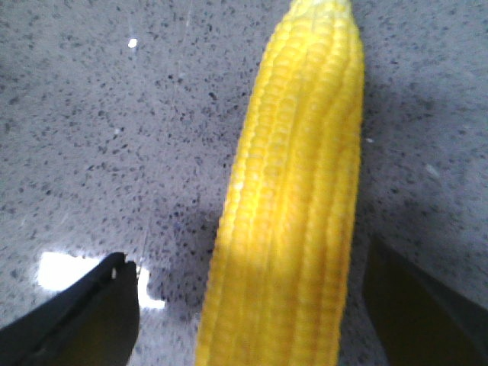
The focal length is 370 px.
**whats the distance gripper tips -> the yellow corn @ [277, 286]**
approx. 0.3 inches

